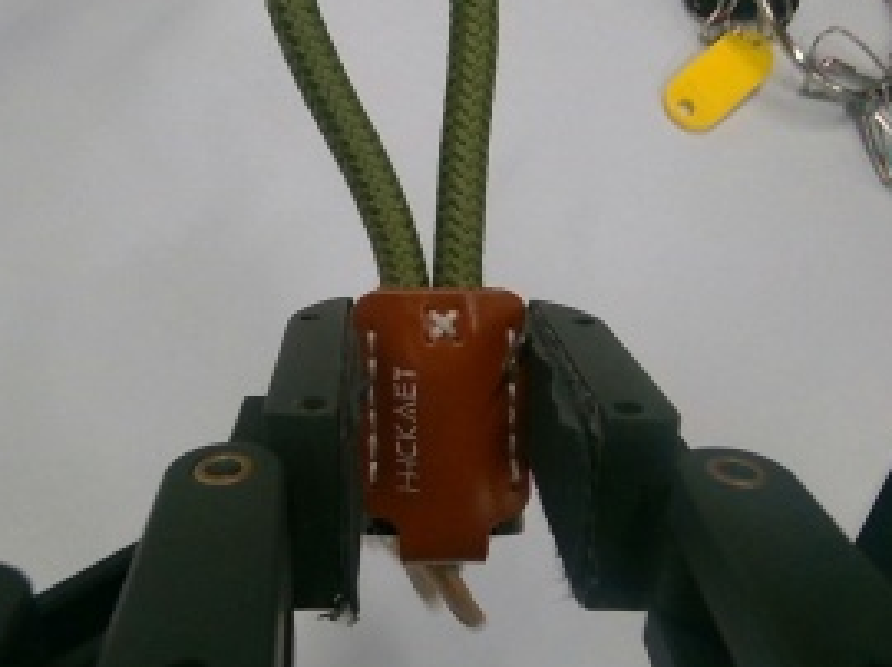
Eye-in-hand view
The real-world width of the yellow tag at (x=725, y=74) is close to 2.0 centimetres.
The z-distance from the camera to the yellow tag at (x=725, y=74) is 25.4 centimetres.
